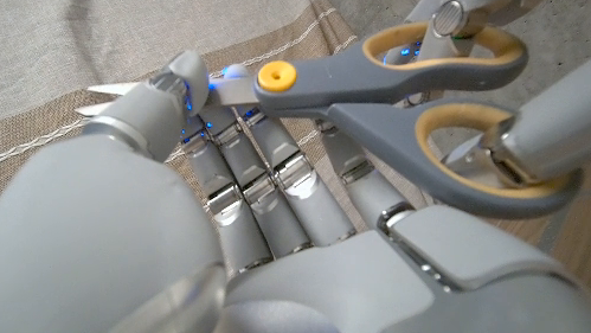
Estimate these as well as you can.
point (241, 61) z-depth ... 60.8 centimeters
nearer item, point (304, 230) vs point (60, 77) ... Point (304, 230)
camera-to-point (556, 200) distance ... 8.6 centimeters
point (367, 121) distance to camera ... 9.4 centimeters
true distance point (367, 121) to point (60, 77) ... 52.6 centimeters
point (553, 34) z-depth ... 57.1 centimeters
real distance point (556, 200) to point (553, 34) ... 67.2 centimeters
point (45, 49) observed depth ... 40.5 centimeters
